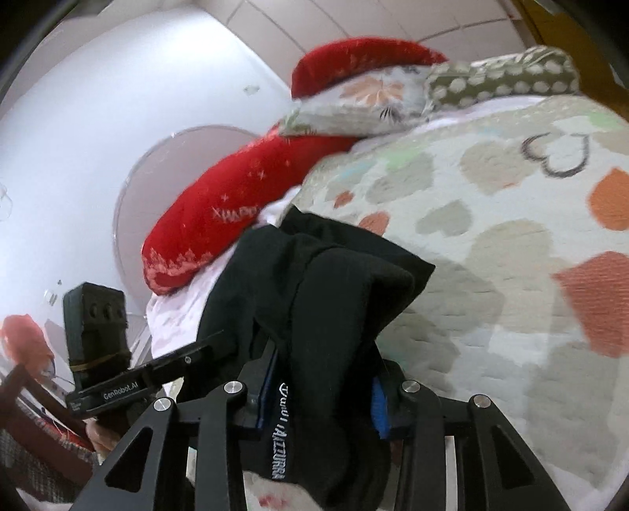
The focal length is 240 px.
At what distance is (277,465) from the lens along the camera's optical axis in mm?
88

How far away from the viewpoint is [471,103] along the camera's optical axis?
34.6 centimetres

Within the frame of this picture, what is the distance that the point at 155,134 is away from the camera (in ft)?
3.872

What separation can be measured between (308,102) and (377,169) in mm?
375

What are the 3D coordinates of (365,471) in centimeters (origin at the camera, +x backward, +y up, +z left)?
(-8.4, -8.8, -2.2)

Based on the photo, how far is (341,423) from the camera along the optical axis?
0.298 ft

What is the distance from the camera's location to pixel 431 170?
1.006 feet

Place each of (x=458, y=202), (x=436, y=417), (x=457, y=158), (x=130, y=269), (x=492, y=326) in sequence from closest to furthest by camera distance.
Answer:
(x=436, y=417)
(x=492, y=326)
(x=458, y=202)
(x=457, y=158)
(x=130, y=269)

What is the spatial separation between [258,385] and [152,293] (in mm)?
1346

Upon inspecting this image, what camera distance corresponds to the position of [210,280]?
2.282 ft

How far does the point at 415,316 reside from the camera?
197 mm

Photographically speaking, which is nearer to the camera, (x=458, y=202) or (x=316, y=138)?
(x=458, y=202)

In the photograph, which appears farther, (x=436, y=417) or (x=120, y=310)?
(x=120, y=310)

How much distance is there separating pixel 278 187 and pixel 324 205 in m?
0.275

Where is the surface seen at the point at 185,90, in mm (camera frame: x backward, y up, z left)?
(-1264, 1499, 1040)

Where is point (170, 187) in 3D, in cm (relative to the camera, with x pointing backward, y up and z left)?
(-126.3, 58.9, 93.3)

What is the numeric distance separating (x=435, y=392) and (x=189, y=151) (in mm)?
1797

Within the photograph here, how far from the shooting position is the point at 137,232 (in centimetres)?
114.1

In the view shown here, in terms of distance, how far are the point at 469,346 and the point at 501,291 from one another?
53 mm

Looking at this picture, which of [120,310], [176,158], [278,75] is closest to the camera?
[120,310]

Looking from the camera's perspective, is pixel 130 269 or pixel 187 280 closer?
pixel 187 280

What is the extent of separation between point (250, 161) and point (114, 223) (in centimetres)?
108.5

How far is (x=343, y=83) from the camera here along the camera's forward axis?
0.545 metres
